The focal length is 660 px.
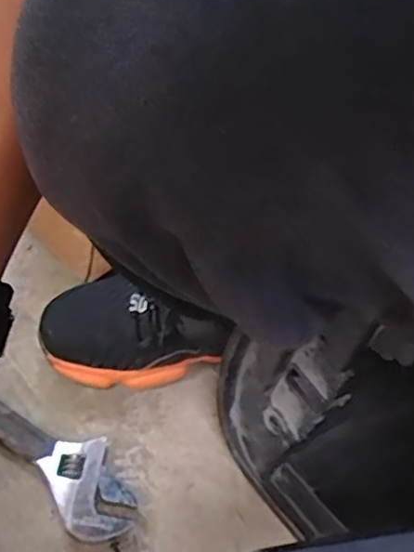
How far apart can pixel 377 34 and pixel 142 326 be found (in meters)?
0.391

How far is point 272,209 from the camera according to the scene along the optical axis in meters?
0.195

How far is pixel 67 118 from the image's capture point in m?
0.167

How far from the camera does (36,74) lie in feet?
0.550

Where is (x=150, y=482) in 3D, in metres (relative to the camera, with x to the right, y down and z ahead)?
(-0.047, 0.170, 0.550)

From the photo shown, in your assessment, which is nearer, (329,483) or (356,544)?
(356,544)

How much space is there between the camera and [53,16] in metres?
0.165

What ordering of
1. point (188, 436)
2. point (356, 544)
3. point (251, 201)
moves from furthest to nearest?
point (188, 436), point (356, 544), point (251, 201)

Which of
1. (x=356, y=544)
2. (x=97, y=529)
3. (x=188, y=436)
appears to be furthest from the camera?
(x=188, y=436)

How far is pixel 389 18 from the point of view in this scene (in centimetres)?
19.2

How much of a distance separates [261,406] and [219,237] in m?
0.343

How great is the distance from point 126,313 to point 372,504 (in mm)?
242

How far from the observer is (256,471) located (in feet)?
1.783

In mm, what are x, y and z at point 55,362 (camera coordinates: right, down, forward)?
(-136, 78, 587)

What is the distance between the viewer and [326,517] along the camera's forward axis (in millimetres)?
514

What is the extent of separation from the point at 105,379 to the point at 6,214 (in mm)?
355

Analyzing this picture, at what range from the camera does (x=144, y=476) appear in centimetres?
55.2

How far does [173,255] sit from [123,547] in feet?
1.315

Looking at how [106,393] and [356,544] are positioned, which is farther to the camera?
[106,393]

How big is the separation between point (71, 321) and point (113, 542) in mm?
183

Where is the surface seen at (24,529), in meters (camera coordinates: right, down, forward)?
(-0.146, 0.201, 0.526)

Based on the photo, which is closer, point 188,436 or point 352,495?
point 352,495

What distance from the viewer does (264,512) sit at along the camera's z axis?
0.547m
